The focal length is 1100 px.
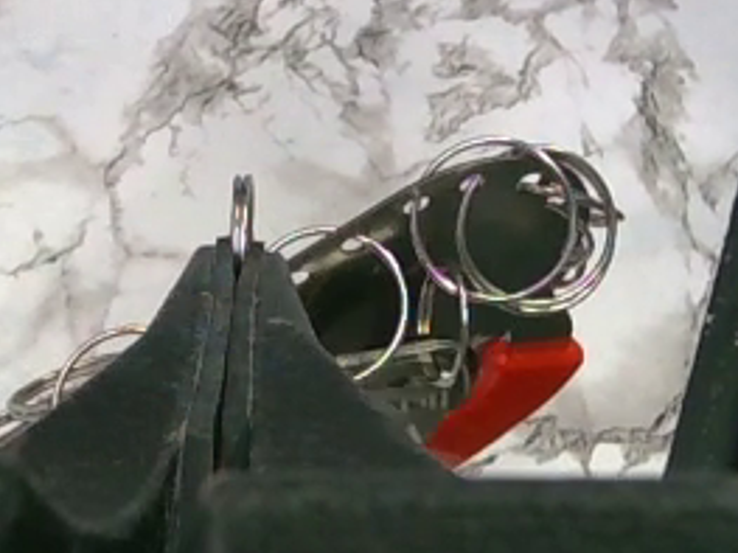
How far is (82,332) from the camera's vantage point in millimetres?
316

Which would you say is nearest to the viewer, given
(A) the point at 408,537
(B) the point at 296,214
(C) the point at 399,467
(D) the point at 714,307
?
(A) the point at 408,537

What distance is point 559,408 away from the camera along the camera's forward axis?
0.350 metres

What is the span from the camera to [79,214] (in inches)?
13.48

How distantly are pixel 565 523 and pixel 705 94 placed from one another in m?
0.485

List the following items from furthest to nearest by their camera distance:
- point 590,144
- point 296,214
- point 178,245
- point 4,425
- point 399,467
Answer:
point 590,144 → point 296,214 → point 178,245 → point 4,425 → point 399,467

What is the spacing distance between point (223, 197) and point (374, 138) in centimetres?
7.0

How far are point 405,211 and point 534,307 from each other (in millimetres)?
24

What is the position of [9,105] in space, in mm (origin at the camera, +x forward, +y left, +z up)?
(364, 123, 58)

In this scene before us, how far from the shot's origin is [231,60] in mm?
413

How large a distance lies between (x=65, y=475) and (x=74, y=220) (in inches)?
10.88

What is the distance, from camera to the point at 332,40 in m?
0.439

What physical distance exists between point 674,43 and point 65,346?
0.329 m

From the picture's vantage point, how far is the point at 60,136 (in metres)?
0.361

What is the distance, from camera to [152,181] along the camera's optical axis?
0.361 meters

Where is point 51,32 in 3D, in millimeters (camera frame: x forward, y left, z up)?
(393, 118, 90)

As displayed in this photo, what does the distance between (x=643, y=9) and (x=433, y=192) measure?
405 millimetres

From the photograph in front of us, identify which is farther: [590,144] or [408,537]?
[590,144]

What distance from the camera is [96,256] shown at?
1.098 ft

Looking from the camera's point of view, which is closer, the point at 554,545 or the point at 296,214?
the point at 554,545

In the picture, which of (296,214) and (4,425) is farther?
(296,214)

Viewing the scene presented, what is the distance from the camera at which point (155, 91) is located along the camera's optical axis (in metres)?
0.389

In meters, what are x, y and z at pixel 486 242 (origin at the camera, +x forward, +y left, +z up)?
(0.157, -0.016, 0.005)
